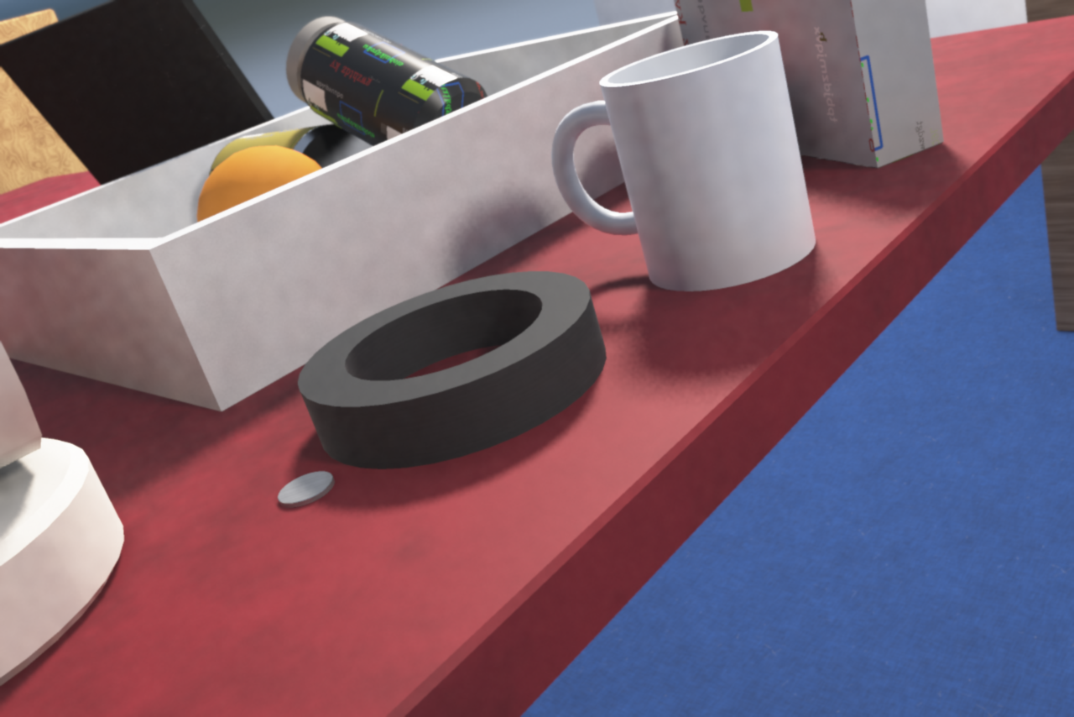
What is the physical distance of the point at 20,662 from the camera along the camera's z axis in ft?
0.929

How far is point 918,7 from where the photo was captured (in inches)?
18.50

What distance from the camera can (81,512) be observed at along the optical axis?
0.312 m

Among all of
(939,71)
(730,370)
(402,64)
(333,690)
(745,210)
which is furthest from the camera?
(939,71)

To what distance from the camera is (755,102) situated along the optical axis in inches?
14.91

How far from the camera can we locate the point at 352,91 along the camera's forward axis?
580 millimetres

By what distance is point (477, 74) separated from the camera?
80.3 centimetres

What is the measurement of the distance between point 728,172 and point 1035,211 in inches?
90.48

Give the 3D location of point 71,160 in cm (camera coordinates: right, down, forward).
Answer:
(-91.3, -38.8, 199.6)

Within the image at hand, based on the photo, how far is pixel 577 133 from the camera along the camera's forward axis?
0.436 meters

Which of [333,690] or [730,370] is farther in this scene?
[730,370]

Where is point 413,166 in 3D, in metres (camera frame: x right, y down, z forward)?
(-0.060, -0.094, 0.496)

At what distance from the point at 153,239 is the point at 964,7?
11.454ft

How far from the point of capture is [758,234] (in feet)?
1.293

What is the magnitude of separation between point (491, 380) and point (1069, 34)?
19.67 inches

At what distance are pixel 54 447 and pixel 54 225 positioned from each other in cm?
36.4

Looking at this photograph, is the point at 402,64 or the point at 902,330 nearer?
the point at 402,64
